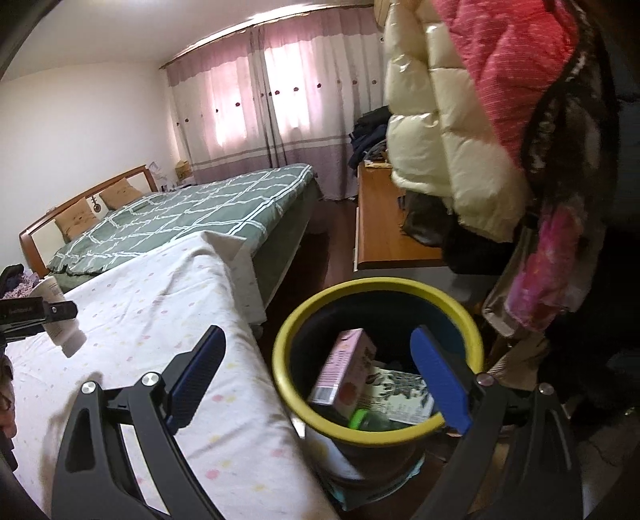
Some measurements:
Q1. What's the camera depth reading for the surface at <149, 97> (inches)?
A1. About 87.5 inches from the camera.

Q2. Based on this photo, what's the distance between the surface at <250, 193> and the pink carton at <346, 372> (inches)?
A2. I get 54.3 inches.

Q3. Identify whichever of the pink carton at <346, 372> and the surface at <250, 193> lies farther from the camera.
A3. I'd go with the surface at <250, 193>.

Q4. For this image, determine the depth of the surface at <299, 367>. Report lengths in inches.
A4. It's about 11.2 inches away.

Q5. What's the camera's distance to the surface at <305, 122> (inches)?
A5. Its depth is about 102.2 inches.

